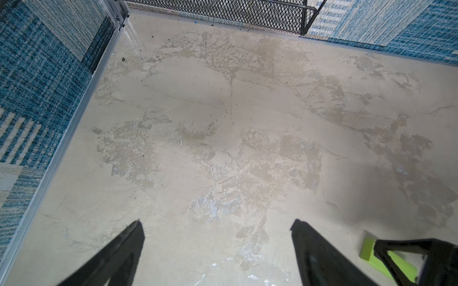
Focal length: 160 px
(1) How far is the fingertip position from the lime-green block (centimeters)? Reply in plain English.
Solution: The gap is 30.4 centimetres.
